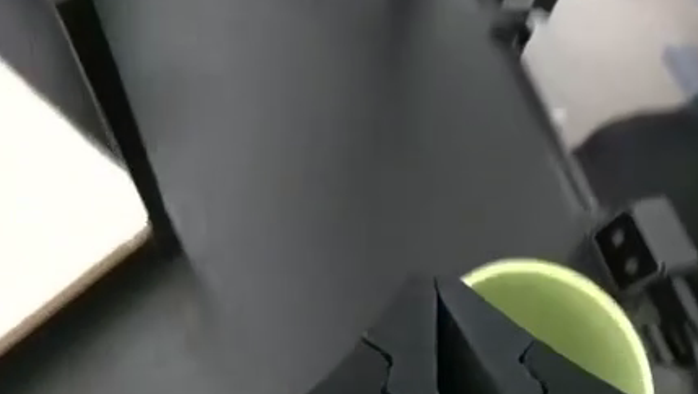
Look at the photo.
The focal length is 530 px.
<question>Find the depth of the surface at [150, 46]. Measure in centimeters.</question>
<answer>39.3 cm</answer>
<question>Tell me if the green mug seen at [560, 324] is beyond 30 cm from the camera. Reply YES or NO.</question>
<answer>NO</answer>
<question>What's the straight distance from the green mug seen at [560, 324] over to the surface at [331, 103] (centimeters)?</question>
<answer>23.0 cm</answer>
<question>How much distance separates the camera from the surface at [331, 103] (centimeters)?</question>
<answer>38.1 cm</answer>
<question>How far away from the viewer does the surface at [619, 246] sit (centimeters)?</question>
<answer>30.6 cm</answer>
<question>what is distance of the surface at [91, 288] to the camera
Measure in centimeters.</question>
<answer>30.0 cm</answer>
